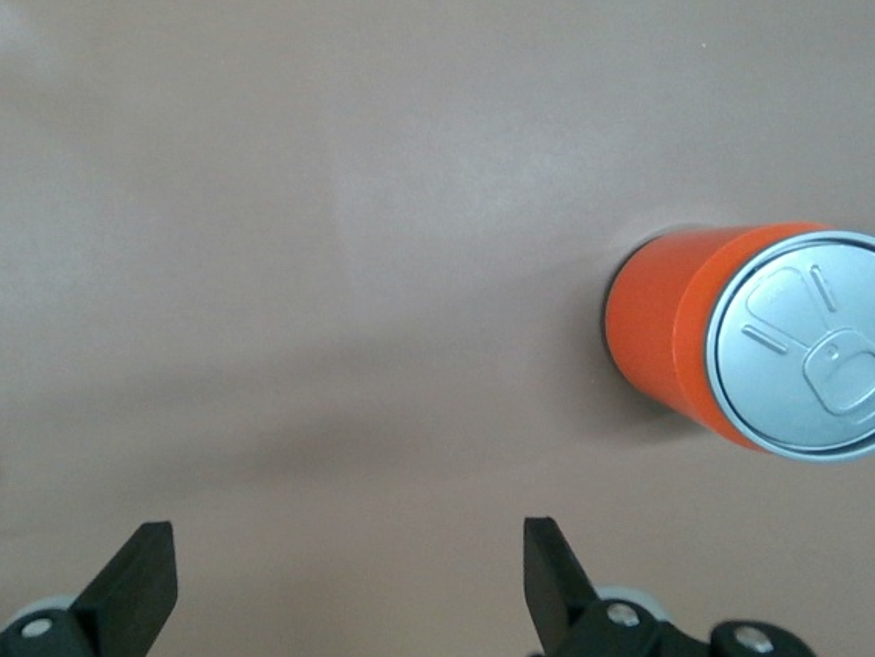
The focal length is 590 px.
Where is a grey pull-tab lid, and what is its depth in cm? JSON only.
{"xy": [791, 331], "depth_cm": 42.3}
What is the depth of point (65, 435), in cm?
66.7
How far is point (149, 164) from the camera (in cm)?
62.8
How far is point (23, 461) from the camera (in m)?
0.67
